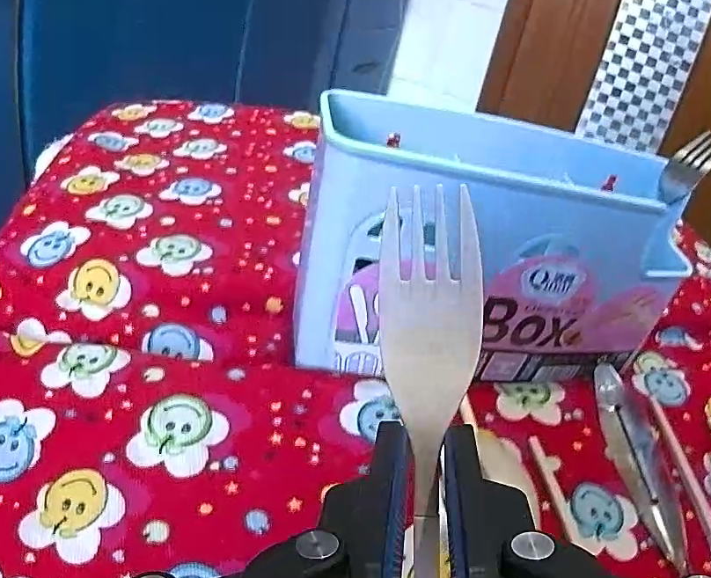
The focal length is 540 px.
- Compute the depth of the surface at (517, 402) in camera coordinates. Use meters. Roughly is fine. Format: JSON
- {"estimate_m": 0.24}
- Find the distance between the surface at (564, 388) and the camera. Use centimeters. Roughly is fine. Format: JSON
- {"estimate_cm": 26}
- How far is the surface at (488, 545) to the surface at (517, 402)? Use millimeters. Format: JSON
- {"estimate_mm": 174}
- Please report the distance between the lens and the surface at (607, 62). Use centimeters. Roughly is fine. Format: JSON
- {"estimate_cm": 132}
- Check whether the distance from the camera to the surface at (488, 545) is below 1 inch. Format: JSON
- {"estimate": false}
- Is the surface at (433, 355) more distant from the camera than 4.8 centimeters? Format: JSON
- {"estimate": true}
